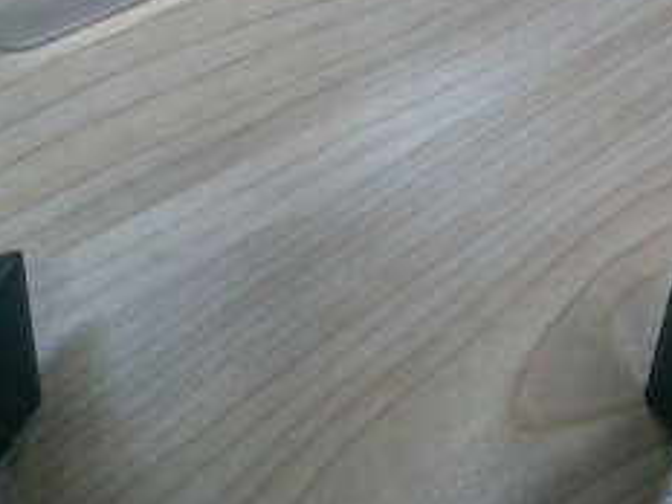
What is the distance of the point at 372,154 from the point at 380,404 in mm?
46

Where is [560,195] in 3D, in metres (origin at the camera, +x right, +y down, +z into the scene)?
(0.040, -0.010, 0.117)

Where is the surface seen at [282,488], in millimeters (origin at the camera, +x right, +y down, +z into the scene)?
(-8, 35, 91)

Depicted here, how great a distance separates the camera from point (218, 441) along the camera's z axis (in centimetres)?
9.3

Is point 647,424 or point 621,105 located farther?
point 621,105

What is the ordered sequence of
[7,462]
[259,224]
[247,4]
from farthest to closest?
[247,4]
[259,224]
[7,462]

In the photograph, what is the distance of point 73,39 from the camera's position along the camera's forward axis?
0.12 metres

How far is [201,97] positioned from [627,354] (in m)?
0.09

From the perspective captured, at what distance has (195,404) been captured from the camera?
0.10 meters

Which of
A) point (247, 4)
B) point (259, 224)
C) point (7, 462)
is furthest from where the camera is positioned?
point (247, 4)

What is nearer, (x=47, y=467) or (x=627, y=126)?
(x=47, y=467)

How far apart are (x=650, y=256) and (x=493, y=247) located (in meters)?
0.03

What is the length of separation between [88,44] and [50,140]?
0.02 metres

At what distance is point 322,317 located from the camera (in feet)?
0.34

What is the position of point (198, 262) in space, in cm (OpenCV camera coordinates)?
(-2.4, 0.2, 10.5)

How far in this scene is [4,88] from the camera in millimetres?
117

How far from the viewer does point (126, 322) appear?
10.0cm

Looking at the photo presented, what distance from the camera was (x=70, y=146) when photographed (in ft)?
0.37

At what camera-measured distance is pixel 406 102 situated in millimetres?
123

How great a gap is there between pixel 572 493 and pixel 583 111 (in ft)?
0.23

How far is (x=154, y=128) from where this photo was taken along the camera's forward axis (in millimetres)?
116

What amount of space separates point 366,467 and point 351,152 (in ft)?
0.18

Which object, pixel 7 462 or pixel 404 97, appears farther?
pixel 404 97
